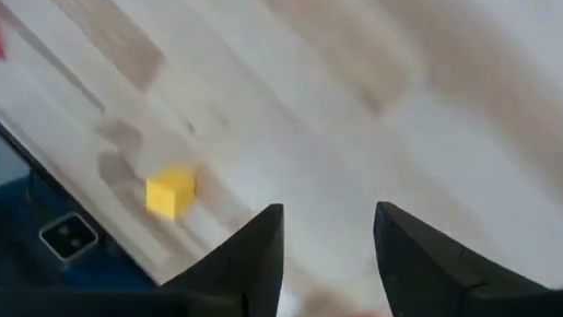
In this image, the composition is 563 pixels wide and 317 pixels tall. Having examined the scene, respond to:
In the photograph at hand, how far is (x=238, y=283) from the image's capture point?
61 mm

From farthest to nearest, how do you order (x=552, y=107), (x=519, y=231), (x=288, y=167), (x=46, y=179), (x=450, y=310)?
(x=46, y=179), (x=288, y=167), (x=519, y=231), (x=552, y=107), (x=450, y=310)

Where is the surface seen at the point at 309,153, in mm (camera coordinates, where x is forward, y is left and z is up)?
(264, -21, 4)

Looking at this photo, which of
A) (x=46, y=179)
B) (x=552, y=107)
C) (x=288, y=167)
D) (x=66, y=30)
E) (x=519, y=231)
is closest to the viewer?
(x=552, y=107)

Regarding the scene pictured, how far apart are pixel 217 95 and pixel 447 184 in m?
0.18

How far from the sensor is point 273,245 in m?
0.08

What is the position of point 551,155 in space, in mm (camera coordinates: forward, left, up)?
(197, -156, 2)

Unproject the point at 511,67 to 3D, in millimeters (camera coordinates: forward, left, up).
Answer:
(190, -127, 50)

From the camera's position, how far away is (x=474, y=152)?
21.5 centimetres

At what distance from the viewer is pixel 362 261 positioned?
282mm

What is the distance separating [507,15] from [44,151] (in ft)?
1.48

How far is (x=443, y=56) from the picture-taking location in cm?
20.2

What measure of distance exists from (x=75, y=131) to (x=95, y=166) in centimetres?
4.0

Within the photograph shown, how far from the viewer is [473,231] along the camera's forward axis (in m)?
0.23

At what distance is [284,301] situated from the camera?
337 mm

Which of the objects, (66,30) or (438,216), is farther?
(66,30)

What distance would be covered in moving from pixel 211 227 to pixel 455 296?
0.30 metres

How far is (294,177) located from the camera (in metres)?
0.28

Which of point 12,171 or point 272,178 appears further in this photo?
point 12,171

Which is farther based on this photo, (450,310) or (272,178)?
(272,178)

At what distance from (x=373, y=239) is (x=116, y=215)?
0.920 ft

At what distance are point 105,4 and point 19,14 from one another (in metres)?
0.11

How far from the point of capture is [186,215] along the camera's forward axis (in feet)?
1.14
